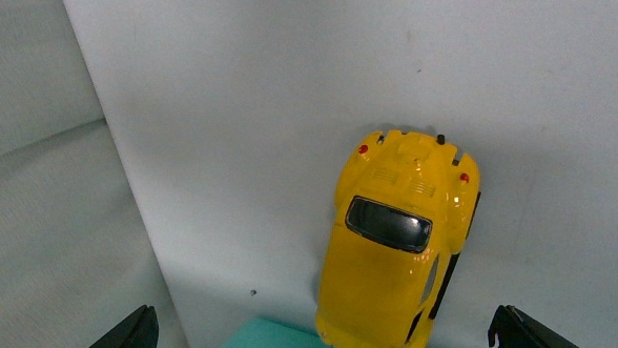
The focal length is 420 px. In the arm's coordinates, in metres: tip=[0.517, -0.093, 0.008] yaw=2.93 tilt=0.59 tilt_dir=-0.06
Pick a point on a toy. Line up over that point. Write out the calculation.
Toy: at (409, 187)
Where the gripper would land: (383, 226)
Error right in the picture ≈ 0.003 m
Error up in the picture ≈ 0.011 m
Picture right, in the arm's axes = (cos(yaw), sin(yaw)) = (cos(2.93), sin(2.93)) = (-0.978, 0.210)
Picture up, in the arm's axes = (-sin(yaw), cos(yaw)) = (-0.210, -0.978)
Move = error right * picture right + error up * picture up = 0.003 * (-0.978, 0.210) + 0.011 * (-0.210, -0.978) = (-0.005, -0.010) m
Target = tip + move = (0.517, -0.093) + (-0.005, -0.010) = (0.512, -0.103) m
Distance to move = sqrt((-0.005)^2 + (-0.010)^2) = 0.011 m
Lined up before moving (within 0.02 m)? 0.011 < 0.02, so yes
